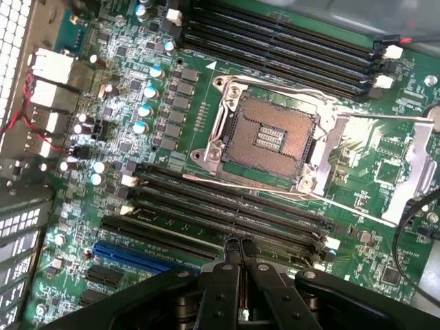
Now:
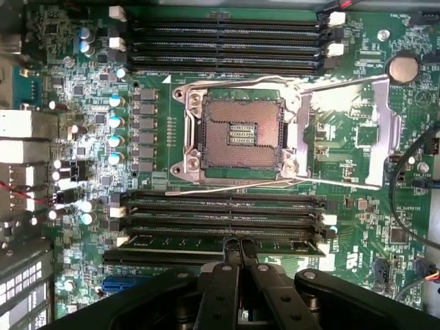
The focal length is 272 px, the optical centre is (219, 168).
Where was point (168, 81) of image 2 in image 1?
[212, 67]
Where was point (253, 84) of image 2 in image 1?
[293, 93]
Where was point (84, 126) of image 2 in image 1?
[117, 88]
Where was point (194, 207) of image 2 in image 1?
[203, 197]
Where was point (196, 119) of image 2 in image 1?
[230, 112]
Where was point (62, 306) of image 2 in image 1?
[47, 258]
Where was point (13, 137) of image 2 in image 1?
[48, 80]
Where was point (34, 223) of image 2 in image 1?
[43, 169]
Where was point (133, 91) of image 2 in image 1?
[175, 67]
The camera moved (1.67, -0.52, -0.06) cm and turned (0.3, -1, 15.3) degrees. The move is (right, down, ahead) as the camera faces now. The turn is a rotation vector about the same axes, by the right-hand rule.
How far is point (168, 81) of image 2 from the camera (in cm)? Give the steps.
Match in image 1: (212, 67)
Lens distortion: small
Without the rotation = (212, 67) rotated by (-0.3, 1, -15.3) degrees = (191, 73)
Disparity in x = 191 - 168 = 23 px
Pixels from centre = 191 - 219 = -28 px
Depth = (focal length * move right - pixels from centre * move ahead) / disparity = (272 * 1.67 - (-28) * (-0.06)) / 23 = (454.24 - 1.68) / 23 = 452.56 / 23 = 19.7 cm
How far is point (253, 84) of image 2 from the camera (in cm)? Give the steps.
Match in image 1: (293, 93)
Lens distortion: small
Without the rotation = (293, 93) rotated by (-0.3, 1, -15.3) degrees = (276, 77)
Disparity in x = 276 - 253 = 23 px
Pixels from centre = 276 - 219 = 57 px
Depth = (focal length * move right - pixels from centre * move ahead) / disparity = (272 * 1.67 - 57 * (-0.06)) / 23 = (454.24 - (-3.42)) / 23 = 457.66 / 23 = 19.9 cm
